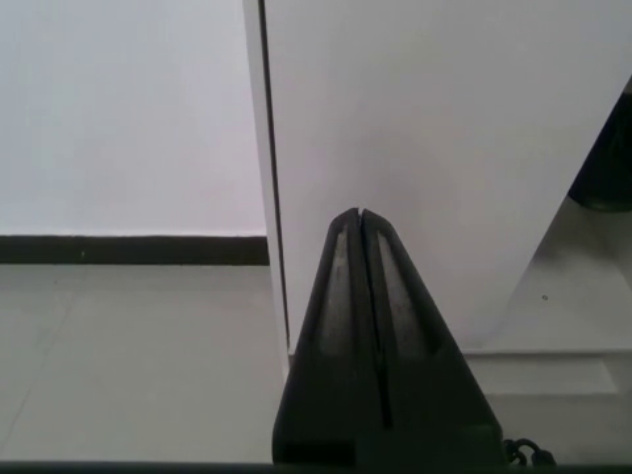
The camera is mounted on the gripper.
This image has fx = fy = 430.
<question>How much distance separates the camera from point (136, 199)?
A. 688 mm B. 1215 mm</question>
<answer>A</answer>
<question>How much distance separates the camera from point (141, 112)?
A. 309 mm B. 1101 mm C. 2079 mm D. 583 mm</question>
<answer>D</answer>
<question>How much distance separates the camera from point (493, 278)?
A. 225 mm B. 409 mm</question>
<answer>B</answer>
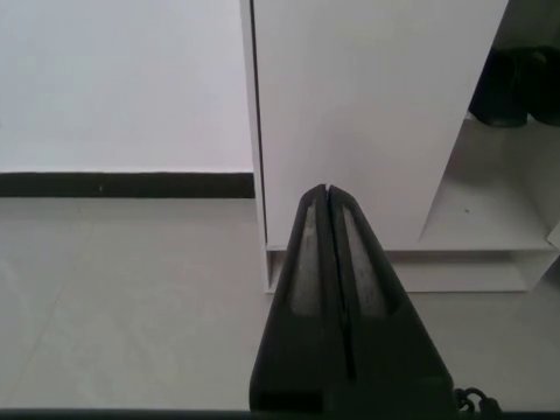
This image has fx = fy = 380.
<question>How much distance separates the camera from point (5, 369)?
A. 884 mm B. 629 mm C. 1241 mm</question>
<answer>B</answer>
<question>How much distance separates the camera from point (62, 224)?
A. 1371 mm B. 834 mm</question>
<answer>B</answer>
<question>How much distance separates the camera from point (113, 156)?
A. 190 mm B. 807 mm C. 392 mm</question>
<answer>B</answer>
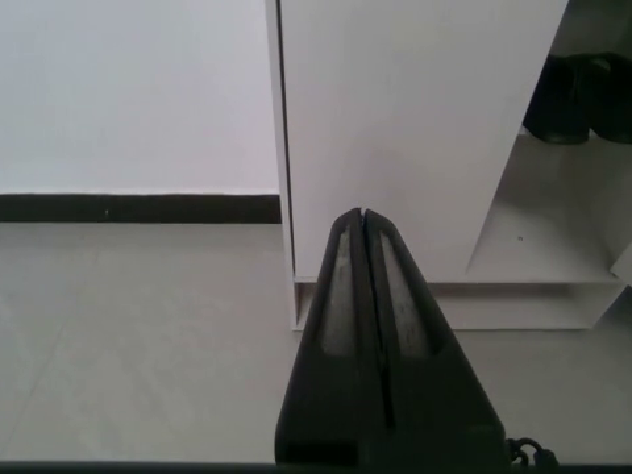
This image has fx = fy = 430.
<question>How much distance separates the camera from point (544, 286)?
A. 730 mm B. 352 mm C. 170 mm D. 1512 mm</question>
<answer>A</answer>
<question>How much distance separates the camera from point (163, 253)?
A. 1647 mm B. 820 mm C. 1162 mm D. 2333 mm</question>
<answer>B</answer>
<question>How much distance separates the camera from point (454, 228)?
A. 300 mm B. 529 mm</question>
<answer>B</answer>
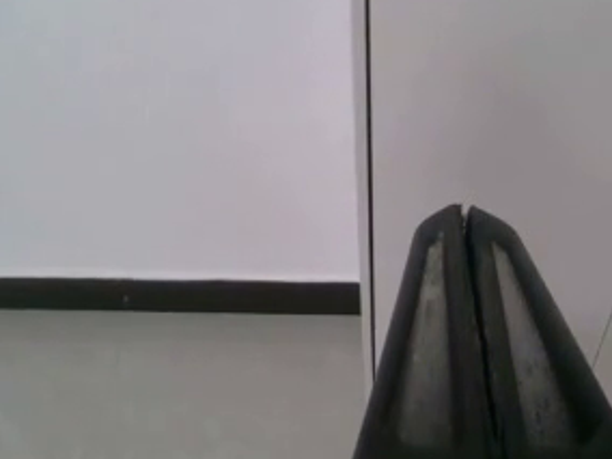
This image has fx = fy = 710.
<question>How much distance separates the camera from point (574, 52)?
A. 470 mm B. 265 mm</question>
<answer>A</answer>
<question>How much distance separates the camera from point (128, 371)?
A. 501 mm B. 1062 mm</question>
<answer>B</answer>
<question>How much distance separates the camera from point (110, 156)?
A. 1965 mm B. 938 mm</question>
<answer>B</answer>
